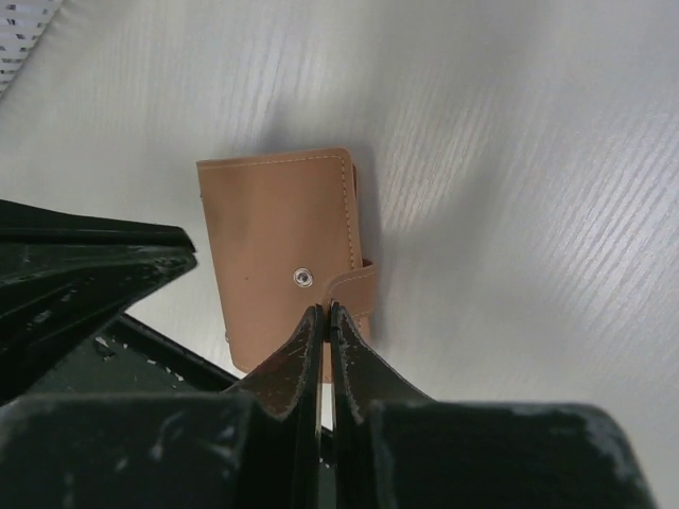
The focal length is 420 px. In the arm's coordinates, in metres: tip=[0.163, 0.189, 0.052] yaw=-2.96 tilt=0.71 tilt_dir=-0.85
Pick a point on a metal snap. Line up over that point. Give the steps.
Metal snap: pixel (302, 278)
Where the gripper would land: (352, 293)
Gap right in the picture ≈ -0.024 m
Gap up in the picture ≈ 0.001 m
Picture right, in the arm's axes = (cos(yaw), sin(yaw)) = (cos(-2.96), sin(-2.96)) = (-0.984, -0.181)
Picture up, in the arm's axes = (-sin(yaw), cos(yaw)) = (0.181, -0.984)
Move = gap right * picture right + gap up * picture up = -0.024 * (-0.984, -0.181) + 0.001 * (0.181, -0.984) = (0.024, 0.003) m
Target = tip + move = (0.163, 0.189) + (0.024, 0.003) = (0.187, 0.192) m
Distance to move = sqrt(0.024^2 + 0.003^2) = 0.024 m
Lined up already (within 0.02 m)? 0.024 >= 0.02, so no
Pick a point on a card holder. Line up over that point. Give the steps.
Card holder: pixel (281, 211)
Where the gripper would land: (352, 293)
Gap right in the picture ≈ -0.033 m
Gap up in the picture ≈ 0.030 m
Picture right, in the arm's axes = (cos(yaw), sin(yaw)) = (cos(-2.96), sin(-2.96)) = (-0.984, -0.181)
Picture up, in the arm's axes = (-sin(yaw), cos(yaw)) = (0.181, -0.984)
Move = gap right * picture right + gap up * picture up = -0.033 * (-0.984, -0.181) + 0.030 * (0.181, -0.984) = (0.038, -0.024) m
Target = tip + move = (0.163, 0.189) + (0.038, -0.024) = (0.201, 0.165) m
Distance to move = sqrt(0.038^2 + (-0.024)^2) = 0.045 m
Lined up already (within 0.02 m)? 0.045 >= 0.02, so no
